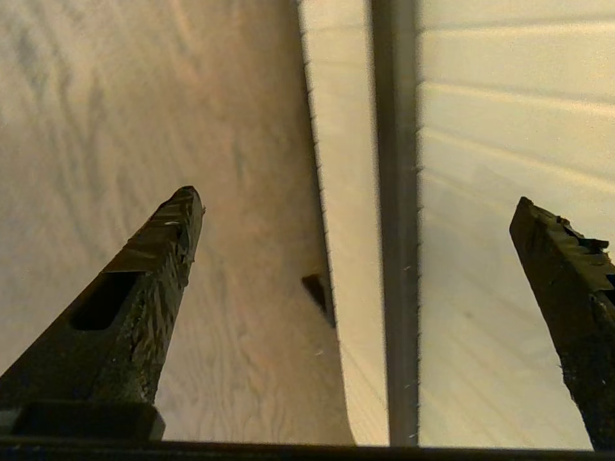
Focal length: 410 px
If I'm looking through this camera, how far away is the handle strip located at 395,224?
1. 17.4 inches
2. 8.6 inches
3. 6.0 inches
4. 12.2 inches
2. 8.6 inches
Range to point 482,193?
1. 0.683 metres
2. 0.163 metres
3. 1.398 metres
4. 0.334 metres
2. 0.163 metres
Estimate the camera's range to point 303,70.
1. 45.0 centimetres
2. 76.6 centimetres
1. 45.0 centimetres
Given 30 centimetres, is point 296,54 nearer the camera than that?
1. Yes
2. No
2. No
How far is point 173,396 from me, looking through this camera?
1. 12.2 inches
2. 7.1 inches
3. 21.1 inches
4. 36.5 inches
3. 21.1 inches
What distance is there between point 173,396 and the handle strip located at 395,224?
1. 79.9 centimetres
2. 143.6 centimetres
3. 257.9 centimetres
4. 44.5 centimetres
4. 44.5 centimetres
